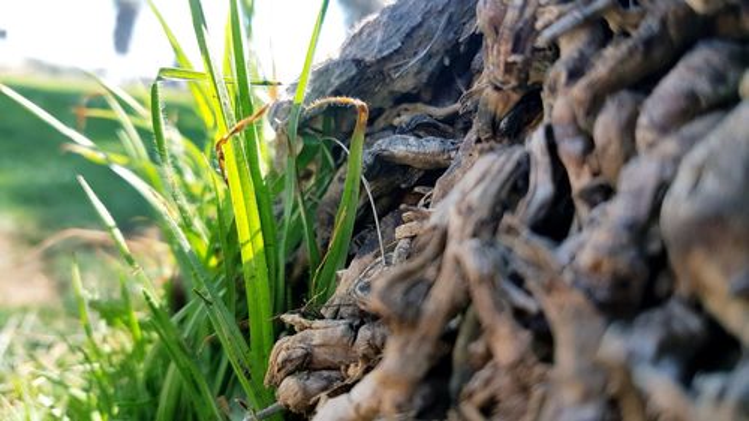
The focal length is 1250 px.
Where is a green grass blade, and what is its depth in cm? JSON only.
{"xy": [213, 295], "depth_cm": 49.8}
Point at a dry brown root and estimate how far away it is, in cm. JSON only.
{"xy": [427, 297], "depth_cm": 39.2}
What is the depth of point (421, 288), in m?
0.397
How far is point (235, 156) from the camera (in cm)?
49.3
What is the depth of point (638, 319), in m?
0.347
